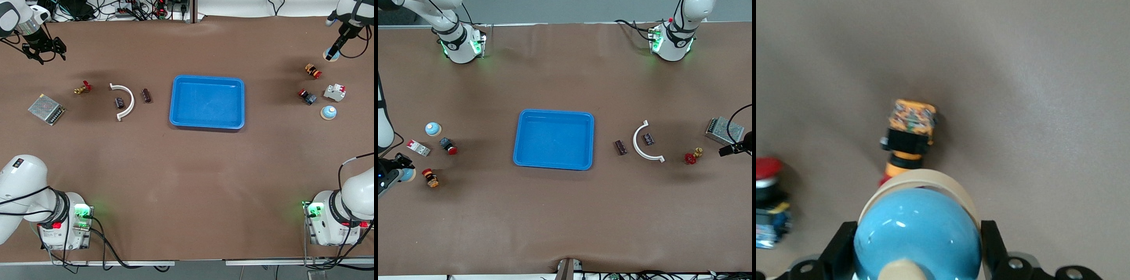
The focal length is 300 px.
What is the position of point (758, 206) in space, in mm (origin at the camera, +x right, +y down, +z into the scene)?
(-165, 59, 271)

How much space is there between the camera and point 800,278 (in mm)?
108

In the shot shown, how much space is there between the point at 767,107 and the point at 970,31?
0.199m

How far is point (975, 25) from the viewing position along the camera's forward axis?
0.800ft

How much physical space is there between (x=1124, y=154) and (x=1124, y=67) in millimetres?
71

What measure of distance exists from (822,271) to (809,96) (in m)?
0.198

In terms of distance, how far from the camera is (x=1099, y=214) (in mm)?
264

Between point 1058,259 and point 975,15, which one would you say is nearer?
point 975,15

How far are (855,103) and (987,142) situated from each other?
0.396 ft

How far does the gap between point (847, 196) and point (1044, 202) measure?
0.179 metres

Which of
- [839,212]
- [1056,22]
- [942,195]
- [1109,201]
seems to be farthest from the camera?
[839,212]

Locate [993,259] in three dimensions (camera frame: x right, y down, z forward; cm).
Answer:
(2.0, 4.7, 12.3)

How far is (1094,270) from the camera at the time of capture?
0.901 feet

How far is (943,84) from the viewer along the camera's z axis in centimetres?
25.6

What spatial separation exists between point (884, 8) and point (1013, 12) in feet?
0.349

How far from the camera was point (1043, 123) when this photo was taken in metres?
0.254

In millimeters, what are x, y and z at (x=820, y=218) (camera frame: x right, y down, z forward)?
(-118, 76, 295)

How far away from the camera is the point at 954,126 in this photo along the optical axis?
0.263 m

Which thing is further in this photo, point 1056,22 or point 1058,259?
point 1058,259

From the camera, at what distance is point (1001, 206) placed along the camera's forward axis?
0.272m

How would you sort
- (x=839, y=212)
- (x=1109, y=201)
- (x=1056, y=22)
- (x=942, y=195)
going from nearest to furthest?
(x=942, y=195) < (x=1056, y=22) < (x=1109, y=201) < (x=839, y=212)

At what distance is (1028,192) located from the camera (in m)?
0.267

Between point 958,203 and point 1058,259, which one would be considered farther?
point 1058,259
